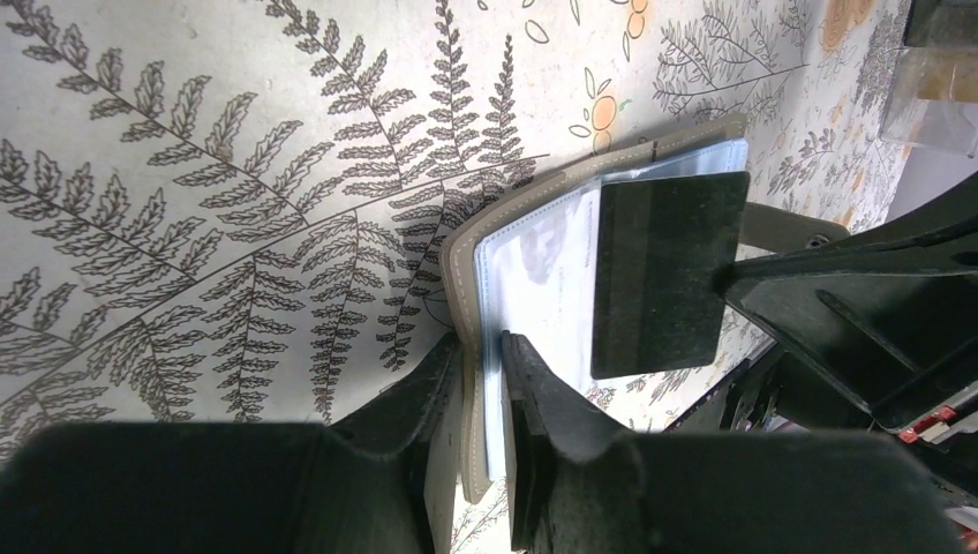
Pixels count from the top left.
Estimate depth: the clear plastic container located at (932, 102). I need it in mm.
approx. 382 millimetres
